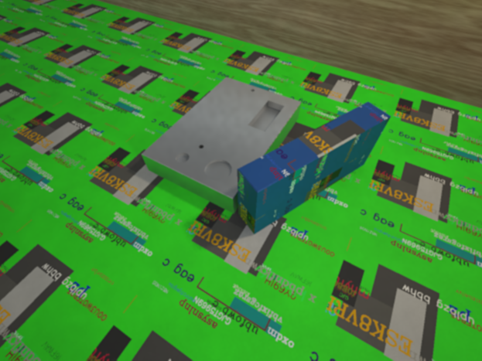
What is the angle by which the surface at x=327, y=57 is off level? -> 90 deg.
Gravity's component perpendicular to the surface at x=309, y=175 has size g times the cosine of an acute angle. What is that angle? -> 90 deg.
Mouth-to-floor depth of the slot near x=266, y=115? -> 1.0 cm.
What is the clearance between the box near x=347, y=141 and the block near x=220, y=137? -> 0.5 cm.
